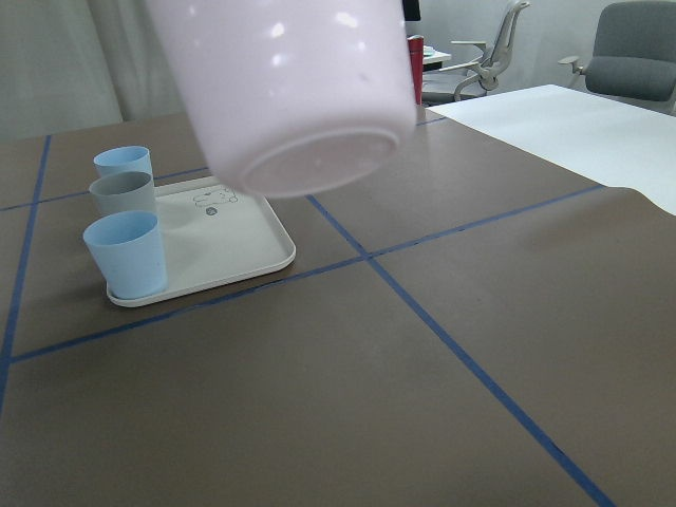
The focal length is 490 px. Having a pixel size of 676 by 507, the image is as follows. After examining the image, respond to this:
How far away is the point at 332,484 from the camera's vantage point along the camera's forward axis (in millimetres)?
349

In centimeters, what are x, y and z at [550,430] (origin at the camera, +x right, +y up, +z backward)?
(16.3, -13.8, -37.7)

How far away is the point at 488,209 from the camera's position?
68.4 centimetres

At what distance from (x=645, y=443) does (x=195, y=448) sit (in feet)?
1.119

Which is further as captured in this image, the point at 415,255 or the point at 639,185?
the point at 639,185

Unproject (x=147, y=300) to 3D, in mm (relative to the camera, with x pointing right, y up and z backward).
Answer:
(-211, -53, -537)

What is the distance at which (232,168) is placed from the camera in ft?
0.672

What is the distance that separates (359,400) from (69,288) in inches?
15.11

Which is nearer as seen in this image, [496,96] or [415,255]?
[415,255]

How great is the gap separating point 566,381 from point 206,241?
45.7cm

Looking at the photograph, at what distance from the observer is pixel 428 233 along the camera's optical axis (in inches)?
25.11

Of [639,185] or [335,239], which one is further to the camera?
[639,185]

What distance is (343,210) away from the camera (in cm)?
70.7

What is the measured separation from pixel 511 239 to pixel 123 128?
906 millimetres

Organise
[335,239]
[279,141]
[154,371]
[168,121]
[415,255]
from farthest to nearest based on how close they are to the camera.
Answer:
1. [168,121]
2. [335,239]
3. [415,255]
4. [154,371]
5. [279,141]

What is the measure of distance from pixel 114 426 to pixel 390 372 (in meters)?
0.237

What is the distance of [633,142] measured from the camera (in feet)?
3.758

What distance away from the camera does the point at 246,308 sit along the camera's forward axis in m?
0.526

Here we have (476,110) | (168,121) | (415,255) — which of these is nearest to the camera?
(415,255)

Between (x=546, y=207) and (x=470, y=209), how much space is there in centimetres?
10.4

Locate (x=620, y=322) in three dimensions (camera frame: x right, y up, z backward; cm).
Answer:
(27.4, -6.9, -47.5)

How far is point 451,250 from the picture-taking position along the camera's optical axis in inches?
23.63

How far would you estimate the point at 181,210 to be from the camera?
734mm
